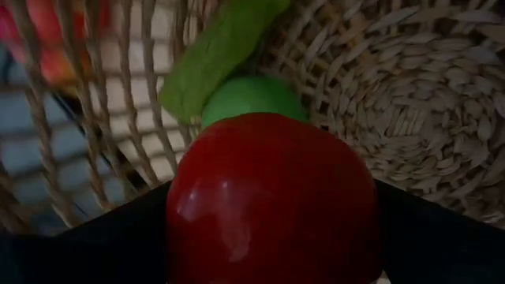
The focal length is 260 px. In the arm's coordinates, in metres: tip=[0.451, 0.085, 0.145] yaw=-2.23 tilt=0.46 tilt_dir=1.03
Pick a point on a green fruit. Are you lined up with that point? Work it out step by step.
Green fruit: at (248, 95)
Going straight down, the gripper lands at: (278, 188)
Gap right in the image ≈ -0.049 m
Gap up in the image ≈ 0.023 m
Image right, in the arm's axes = (cos(yaw), sin(yaw)) = (cos(-2.23), sin(-2.23)) = (-0.612, -0.790)
Image up, in the arm's axes = (-sin(yaw), cos(yaw)) = (0.790, -0.612)
Move = gap right * image right + gap up * image up = -0.049 * (-0.612, -0.790) + 0.023 * (0.790, -0.612) = (0.048, 0.025) m
New position = tip + move = (0.451, 0.085) + (0.048, 0.025) = (0.499, 0.110) m
Length of the move = sqrt(0.048^2 + 0.025^2) = 0.054 m
Lined up (within 0.02 m)? 0.054 >= 0.02, so no
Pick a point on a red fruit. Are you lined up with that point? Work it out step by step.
Red fruit: at (272, 214)
Going straight down, the gripper lands at: (278, 188)
Gap right in the image ≈ 0.012 m (as if seen from straight overhead; perspective puts the point's pixel left of the landing spot)
Gap up in the image ≈ 0.017 m (as if seen from straight overhead; perspective puts the point's pixel below the landing spot)
Image right, in the arm's axes = (cos(yaw), sin(yaw)) = (cos(-2.23), sin(-2.23)) = (-0.612, -0.790)
Image up, in the arm's axes = (-sin(yaw), cos(yaw)) = (0.790, -0.612)
Move = gap right * image right + gap up * image up = 0.012 * (-0.612, -0.790) + 0.017 * (0.790, -0.612) = (0.006, -0.020) m
New position = tip + move = (0.451, 0.085) + (0.006, -0.020) = (0.457, 0.065) m
Length of the move = sqrt(0.006^2 + (-0.020)^2) = 0.021 m
Lined up (within 0.02 m)? 0.021 >= 0.02, so no
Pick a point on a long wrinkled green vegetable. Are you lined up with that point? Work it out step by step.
Long wrinkled green vegetable: at (223, 46)
Going straight down, the gripper lands at: (278, 188)
Gap right in the image ≈ -0.073 m
Gap up in the image ≈ 0.053 m
Image right, in the arm's axes = (cos(yaw), sin(yaw)) = (cos(-2.23), sin(-2.23)) = (-0.612, -0.790)
Image up, in the arm's axes = (-sin(yaw), cos(yaw)) = (0.790, -0.612)
Move = gap right * image right + gap up * image up = -0.073 * (-0.612, -0.790) + 0.053 * (0.790, -0.612) = (0.087, 0.025) m
New position = tip + move = (0.451, 0.085) + (0.087, 0.025) = (0.538, 0.110) m
Length of the move = sqrt(0.087^2 + 0.025^2) = 0.091 m
Lined up (within 0.02 m)? 0.091 >= 0.02, so no
